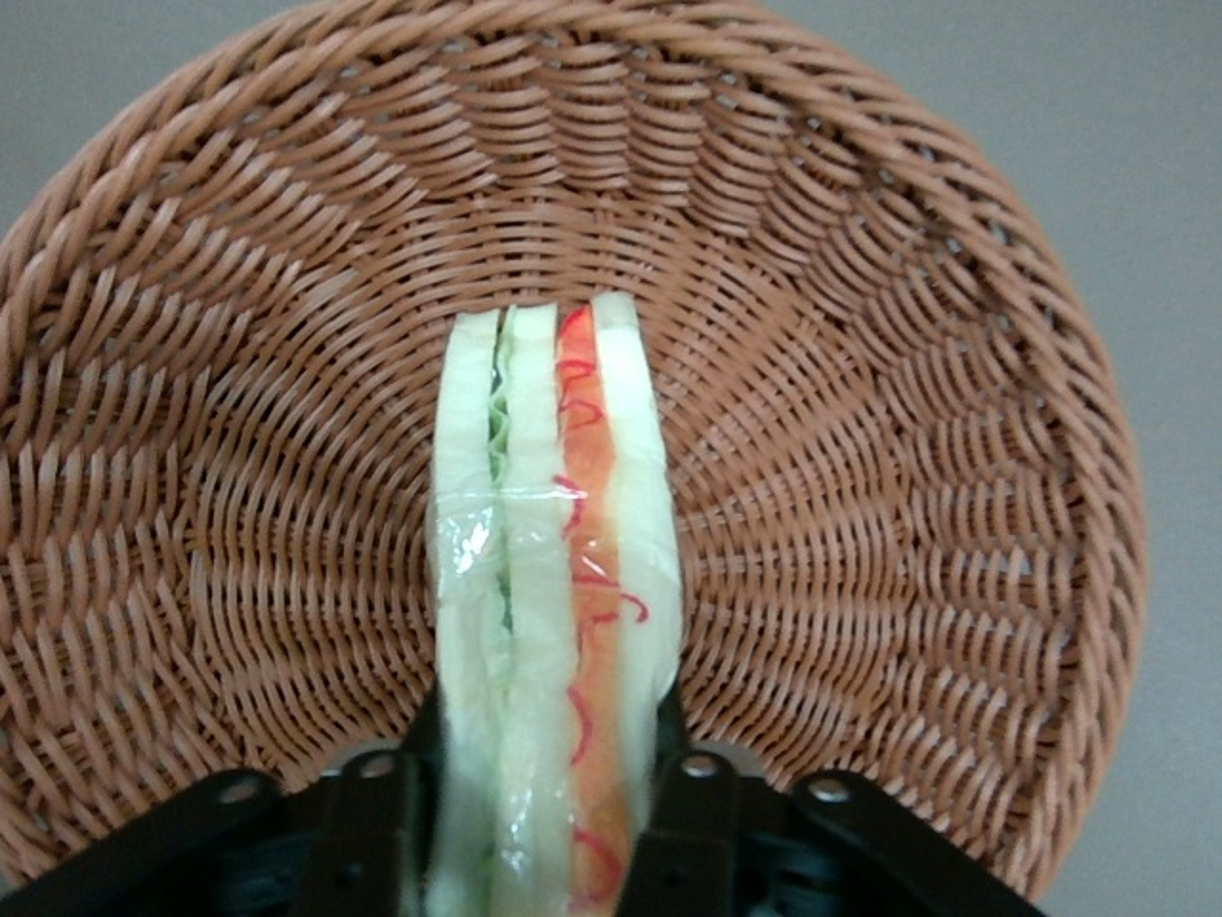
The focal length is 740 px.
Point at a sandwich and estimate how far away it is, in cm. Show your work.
Location: (554, 612)
Edge pixels: (437, 603), (683, 606)
Size in the image = sqrt((683 - 437)^2 + (606 - 603)^2) = 246 px
Actual size: about 4.7 cm
Depth = focal length * actual size / size in the image = 740 * 4.7 / 246 = 14.1 cm
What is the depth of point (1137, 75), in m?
0.22
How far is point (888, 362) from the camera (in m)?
0.21
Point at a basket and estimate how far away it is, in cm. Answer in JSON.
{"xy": [917, 478], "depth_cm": 21.7}
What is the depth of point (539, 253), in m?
0.21
